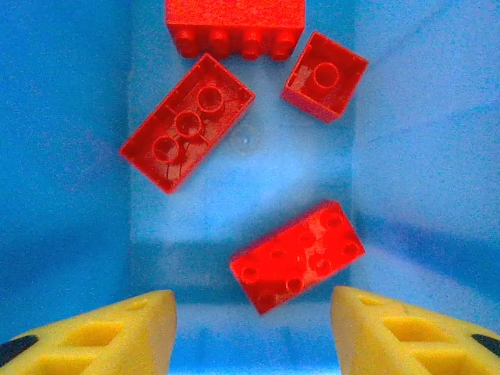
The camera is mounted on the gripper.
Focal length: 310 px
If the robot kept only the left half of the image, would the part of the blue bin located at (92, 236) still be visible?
yes
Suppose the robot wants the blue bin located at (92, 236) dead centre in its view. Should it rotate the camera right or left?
left
